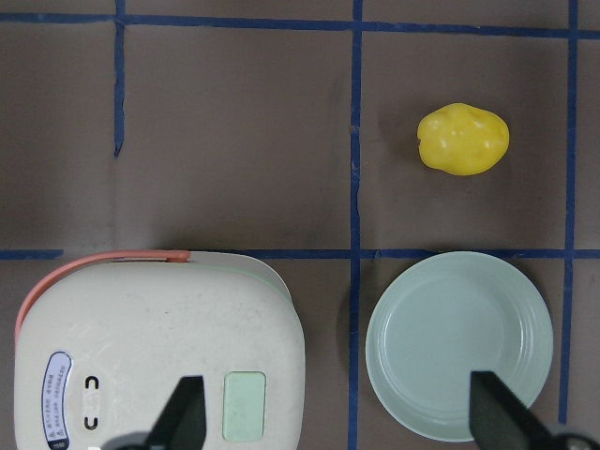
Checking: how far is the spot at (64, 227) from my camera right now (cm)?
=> Close to 44.4 cm.
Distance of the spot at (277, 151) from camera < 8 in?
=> No
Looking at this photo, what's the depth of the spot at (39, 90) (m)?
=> That's 0.439 m.
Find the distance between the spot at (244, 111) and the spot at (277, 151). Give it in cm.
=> ~5.4 cm
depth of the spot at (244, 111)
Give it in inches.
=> I'd estimate 17.8 in.
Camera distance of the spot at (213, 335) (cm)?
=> Looks like 27.4 cm.
